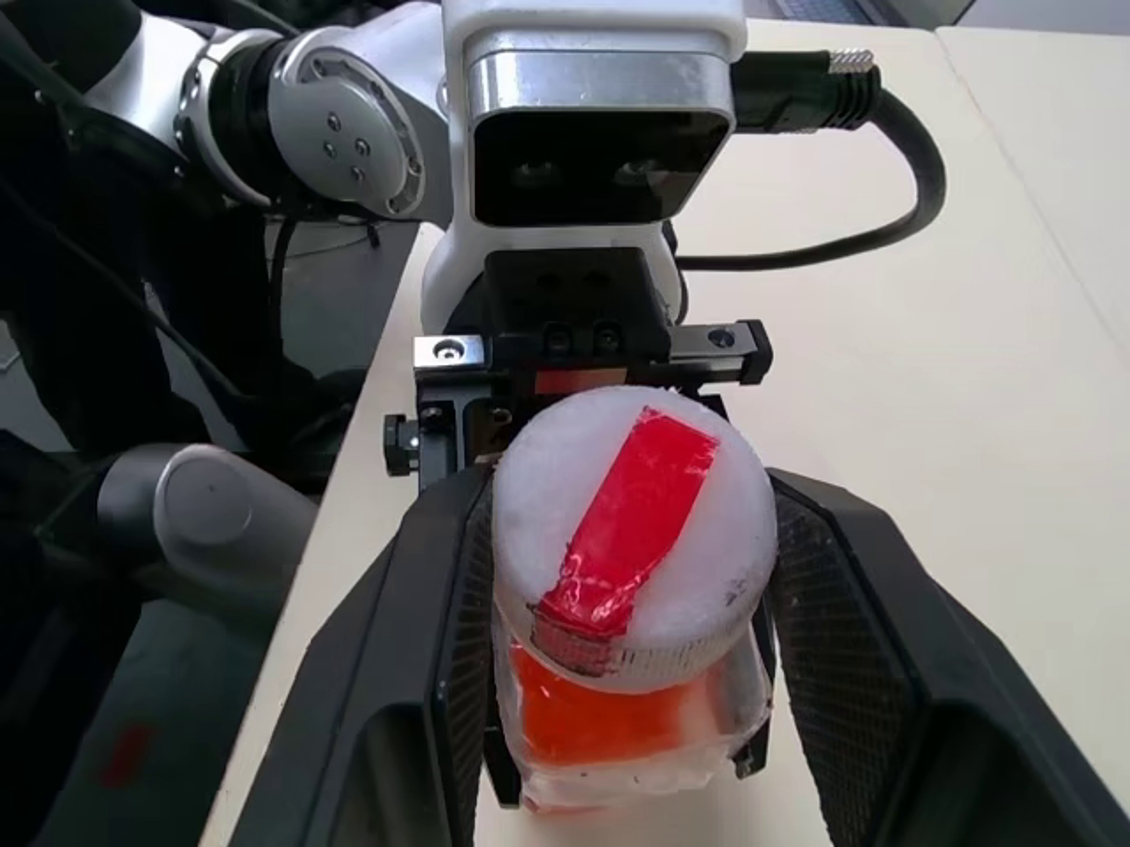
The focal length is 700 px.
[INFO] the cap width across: 3.4 cm
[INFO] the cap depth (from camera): 8.2 cm
